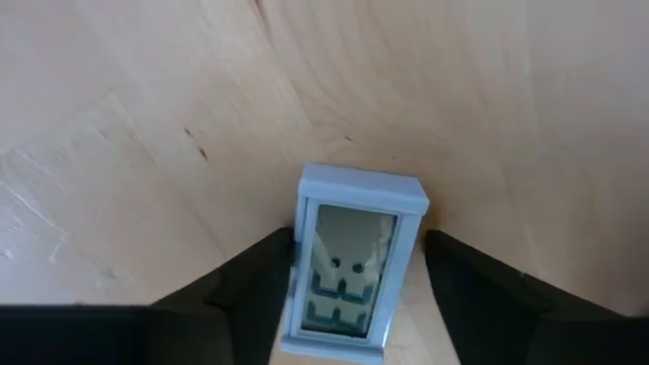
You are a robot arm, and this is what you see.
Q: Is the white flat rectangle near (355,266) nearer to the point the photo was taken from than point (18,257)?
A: yes
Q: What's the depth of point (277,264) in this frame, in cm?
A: 8.5 cm
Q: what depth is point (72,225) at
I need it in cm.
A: 11.3 cm
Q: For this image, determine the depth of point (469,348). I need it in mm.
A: 79 mm
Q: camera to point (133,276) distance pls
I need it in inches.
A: 4.7 in
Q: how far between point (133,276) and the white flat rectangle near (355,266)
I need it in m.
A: 0.083 m
